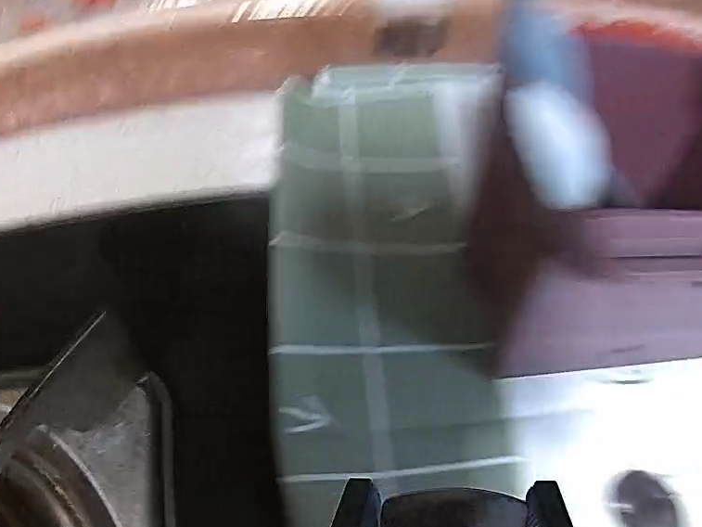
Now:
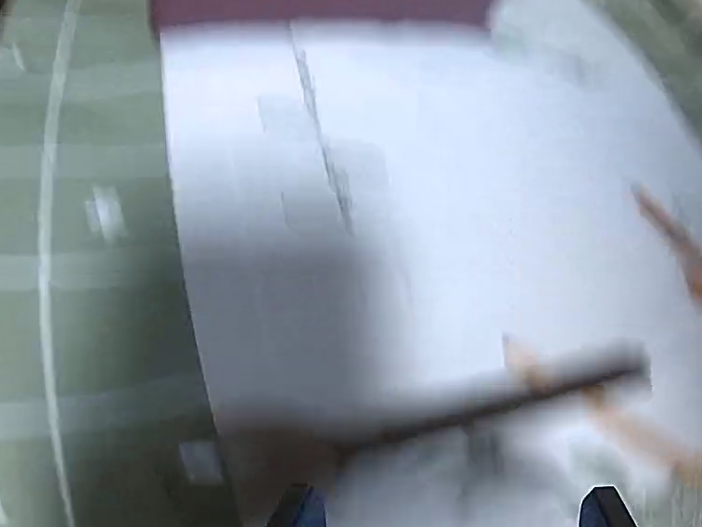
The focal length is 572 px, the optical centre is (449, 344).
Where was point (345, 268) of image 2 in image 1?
out of view
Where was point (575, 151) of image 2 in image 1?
out of view
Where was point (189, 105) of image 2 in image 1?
hidden
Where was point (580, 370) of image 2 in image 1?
out of view
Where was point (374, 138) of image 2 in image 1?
out of view
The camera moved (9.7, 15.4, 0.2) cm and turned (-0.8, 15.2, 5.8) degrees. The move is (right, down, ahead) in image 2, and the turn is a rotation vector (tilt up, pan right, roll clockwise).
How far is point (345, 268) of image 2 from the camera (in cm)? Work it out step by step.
Same point in image 1: out of view, so can't triangulate
Depth by eye ≈ 19.3 cm
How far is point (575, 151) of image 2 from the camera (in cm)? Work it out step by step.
Same point in image 1: out of view, so can't triangulate
Depth by eye ≈ 26.7 cm
